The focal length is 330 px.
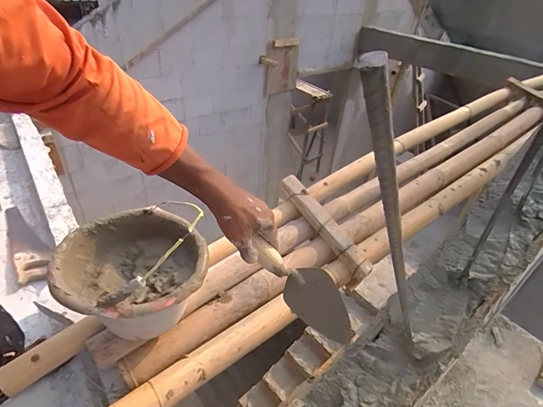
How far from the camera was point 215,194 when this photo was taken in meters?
0.415

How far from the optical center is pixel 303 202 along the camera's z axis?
1.042 m

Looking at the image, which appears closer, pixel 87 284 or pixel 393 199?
pixel 393 199

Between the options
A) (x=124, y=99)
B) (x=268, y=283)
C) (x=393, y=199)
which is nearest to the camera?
(x=393, y=199)

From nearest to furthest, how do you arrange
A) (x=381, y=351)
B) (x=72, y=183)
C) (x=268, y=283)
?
(x=381, y=351) < (x=268, y=283) < (x=72, y=183)

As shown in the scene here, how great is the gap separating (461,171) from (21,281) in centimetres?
166.4

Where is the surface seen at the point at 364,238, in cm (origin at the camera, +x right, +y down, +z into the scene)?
(30.1, 11.2, 106.4)

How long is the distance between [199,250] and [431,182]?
98.8cm

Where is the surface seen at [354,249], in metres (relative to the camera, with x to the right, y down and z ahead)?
(0.245, 0.135, 0.964)

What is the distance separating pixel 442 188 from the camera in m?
1.283

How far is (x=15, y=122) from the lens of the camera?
1884mm

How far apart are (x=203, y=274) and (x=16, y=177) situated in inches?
56.48

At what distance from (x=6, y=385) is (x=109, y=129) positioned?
0.664 metres

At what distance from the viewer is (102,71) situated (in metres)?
0.330

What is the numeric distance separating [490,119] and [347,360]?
1711mm

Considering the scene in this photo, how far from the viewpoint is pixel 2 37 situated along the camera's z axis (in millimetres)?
234

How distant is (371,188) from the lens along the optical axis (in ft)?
3.996

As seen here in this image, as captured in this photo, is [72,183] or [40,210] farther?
[72,183]

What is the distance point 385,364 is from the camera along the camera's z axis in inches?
22.82

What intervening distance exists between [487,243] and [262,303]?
535mm

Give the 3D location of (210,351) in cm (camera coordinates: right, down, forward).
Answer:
(-14.0, 34.0, 75.5)

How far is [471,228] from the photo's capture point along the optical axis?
25.89 inches

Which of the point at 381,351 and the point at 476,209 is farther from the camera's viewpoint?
the point at 476,209
